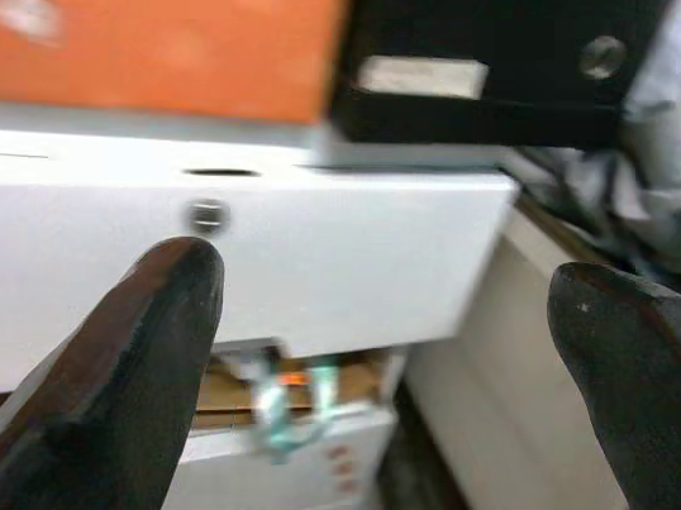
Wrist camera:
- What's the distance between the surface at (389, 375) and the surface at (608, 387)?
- 15.8 inches or so.
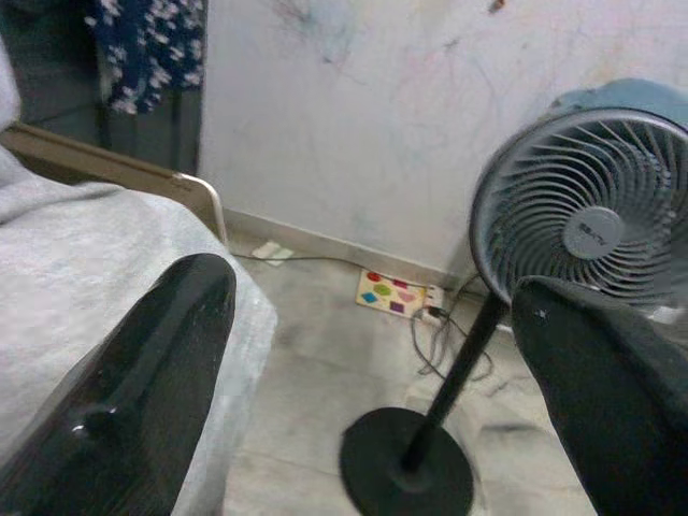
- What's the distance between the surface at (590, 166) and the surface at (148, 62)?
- 27.8 inches or so.
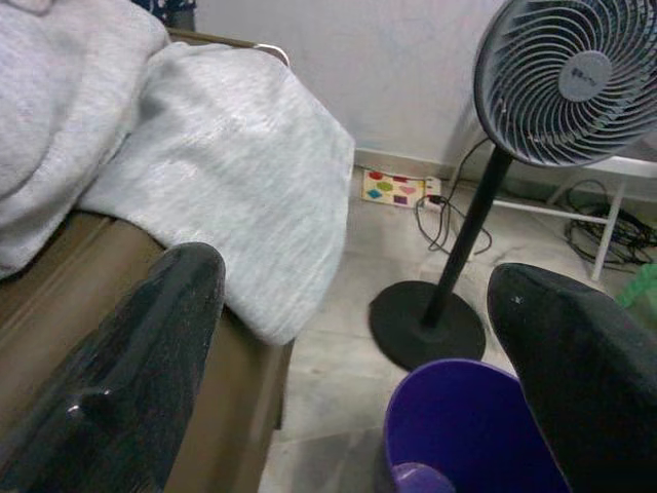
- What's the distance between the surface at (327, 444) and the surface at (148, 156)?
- 29.9 inches or so.
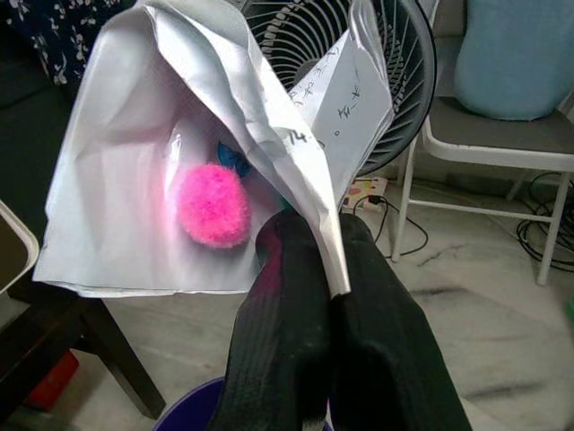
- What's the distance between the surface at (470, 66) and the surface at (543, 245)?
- 21.7 inches or so.
